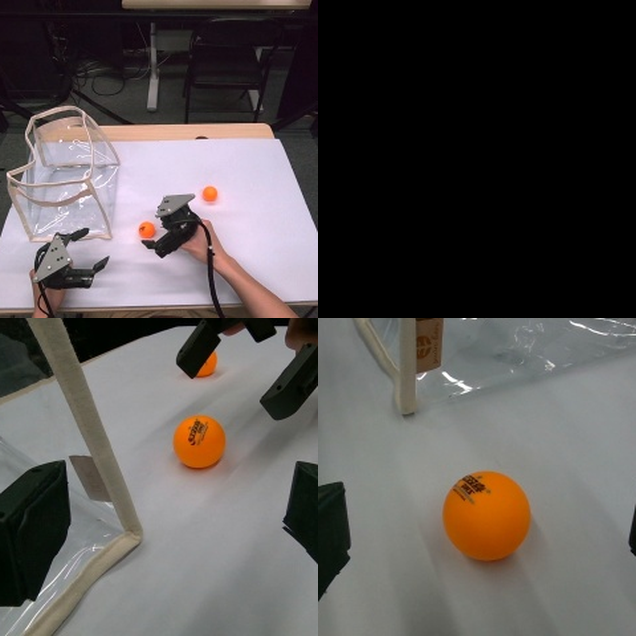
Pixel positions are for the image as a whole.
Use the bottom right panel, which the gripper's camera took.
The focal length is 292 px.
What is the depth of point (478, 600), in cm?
13.2
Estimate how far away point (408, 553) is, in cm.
14.3
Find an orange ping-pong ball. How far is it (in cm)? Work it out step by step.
Pixel: (486, 515)
Edges: (455, 483), (518, 547)
Size in pixels = √((518 - 455)² + (547 - 483)²) = 90 px
Physical size ≈ 3.8 cm
Depth = focal length · physical size / size in pixels = 292 · 3.8 / 90 = 12.3 cm
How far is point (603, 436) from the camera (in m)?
0.187
